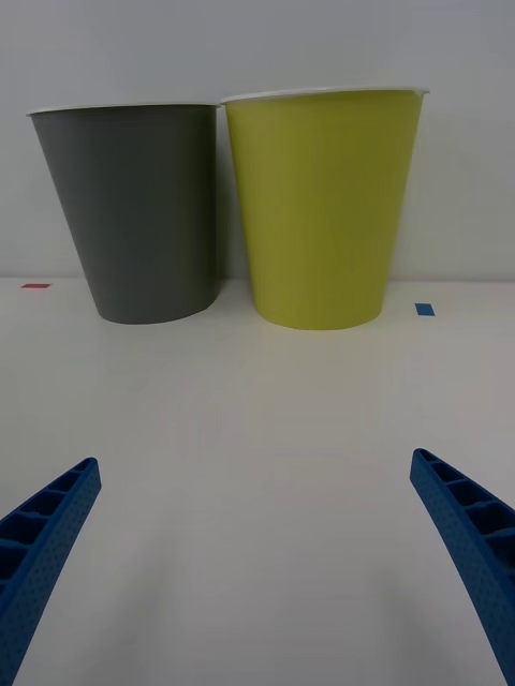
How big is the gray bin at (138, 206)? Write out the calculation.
Actual size ≈ 22.8 cm
Edge pixels: (122, 106), (126, 323)
Size in the image = sqrt((126 - 122)^2 + (323 - 106)^2) = 217 px
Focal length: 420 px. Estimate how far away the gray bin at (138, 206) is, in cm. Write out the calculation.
Distance from the camera = focal length * actual size / size in the image = 420 * 22.8 / 217 = 44.1 cm
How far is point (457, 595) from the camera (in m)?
0.199
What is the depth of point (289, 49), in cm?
47.5
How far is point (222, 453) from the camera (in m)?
0.295
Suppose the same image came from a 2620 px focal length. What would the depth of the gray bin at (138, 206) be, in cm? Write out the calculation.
Distance from the camera = focal length * actual size / size in the image = 2620 * 22.8 / 217 = 275.3 cm
